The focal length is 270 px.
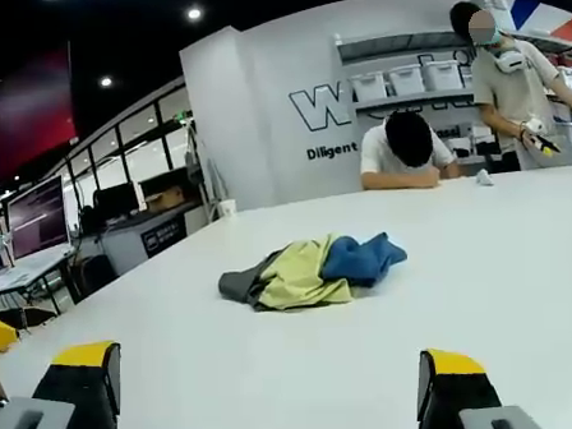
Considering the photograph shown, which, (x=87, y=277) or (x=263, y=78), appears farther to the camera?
(x=263, y=78)

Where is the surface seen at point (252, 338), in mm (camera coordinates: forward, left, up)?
(326, 42, -163)

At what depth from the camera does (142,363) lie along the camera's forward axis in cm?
29.3

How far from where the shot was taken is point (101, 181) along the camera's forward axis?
4.517 metres

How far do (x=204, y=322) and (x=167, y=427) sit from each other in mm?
204

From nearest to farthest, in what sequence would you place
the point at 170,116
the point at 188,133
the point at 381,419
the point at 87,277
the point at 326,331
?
the point at 381,419 → the point at 326,331 → the point at 87,277 → the point at 188,133 → the point at 170,116

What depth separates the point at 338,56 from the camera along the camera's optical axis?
2019mm

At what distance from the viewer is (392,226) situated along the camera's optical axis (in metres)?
0.628

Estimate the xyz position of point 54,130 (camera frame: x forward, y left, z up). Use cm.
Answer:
(53.1, 65.2, 25.5)

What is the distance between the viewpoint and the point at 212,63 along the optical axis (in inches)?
106.02

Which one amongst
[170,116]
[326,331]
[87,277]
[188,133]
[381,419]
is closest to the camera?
[381,419]

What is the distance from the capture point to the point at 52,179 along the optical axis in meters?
0.630

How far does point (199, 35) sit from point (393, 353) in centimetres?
367.3

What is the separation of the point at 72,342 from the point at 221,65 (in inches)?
120.05

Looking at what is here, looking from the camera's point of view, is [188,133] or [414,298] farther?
[188,133]

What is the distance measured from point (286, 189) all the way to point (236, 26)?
2.138 meters

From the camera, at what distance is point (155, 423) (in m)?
0.189

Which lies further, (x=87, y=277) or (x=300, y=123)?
(x=300, y=123)

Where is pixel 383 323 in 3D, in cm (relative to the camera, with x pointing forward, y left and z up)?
(29.7, -12.2, -13.1)

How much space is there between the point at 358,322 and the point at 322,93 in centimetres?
286.4

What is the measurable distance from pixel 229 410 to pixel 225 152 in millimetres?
2911

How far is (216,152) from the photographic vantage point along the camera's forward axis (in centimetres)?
292.5

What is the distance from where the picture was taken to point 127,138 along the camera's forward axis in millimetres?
4213
